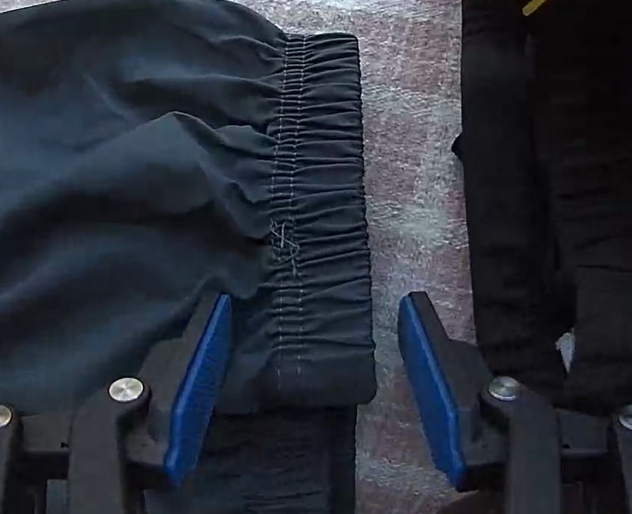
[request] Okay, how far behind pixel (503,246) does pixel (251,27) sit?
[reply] 2.2 centimeters
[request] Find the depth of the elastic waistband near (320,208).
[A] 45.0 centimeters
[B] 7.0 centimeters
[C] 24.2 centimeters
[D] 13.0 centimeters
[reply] D
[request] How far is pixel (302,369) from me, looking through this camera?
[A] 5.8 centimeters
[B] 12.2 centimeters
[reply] B
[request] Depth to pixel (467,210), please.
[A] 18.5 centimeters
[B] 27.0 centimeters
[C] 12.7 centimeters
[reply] C
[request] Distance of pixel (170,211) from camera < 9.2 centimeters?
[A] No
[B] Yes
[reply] A
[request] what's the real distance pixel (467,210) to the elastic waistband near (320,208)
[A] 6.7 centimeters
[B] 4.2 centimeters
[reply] B
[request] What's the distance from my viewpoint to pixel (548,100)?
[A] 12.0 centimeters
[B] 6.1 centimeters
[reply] A
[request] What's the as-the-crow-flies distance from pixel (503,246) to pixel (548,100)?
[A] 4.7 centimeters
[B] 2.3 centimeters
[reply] A
